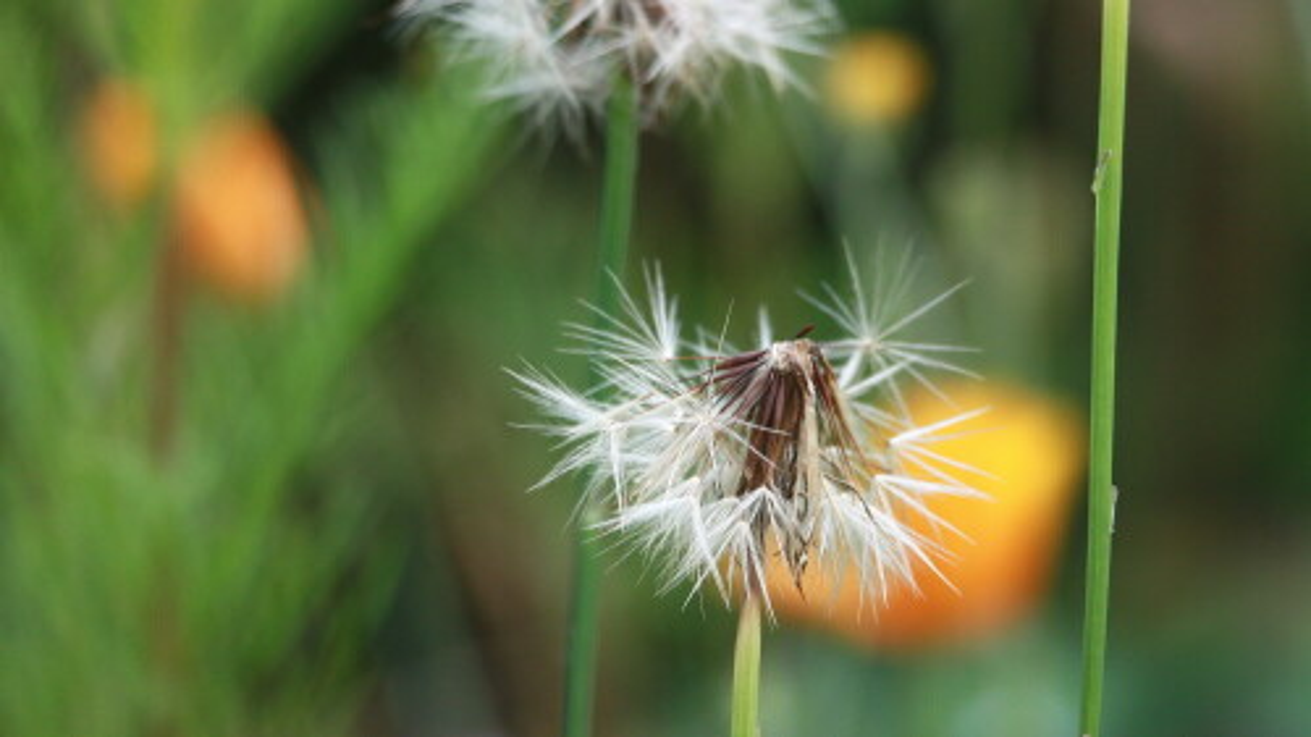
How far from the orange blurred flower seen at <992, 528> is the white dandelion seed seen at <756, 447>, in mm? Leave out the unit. 93
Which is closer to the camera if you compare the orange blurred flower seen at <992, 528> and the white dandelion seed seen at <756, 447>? white dandelion seed
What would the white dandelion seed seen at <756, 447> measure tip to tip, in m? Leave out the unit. 0.032
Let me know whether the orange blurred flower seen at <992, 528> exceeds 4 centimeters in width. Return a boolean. false
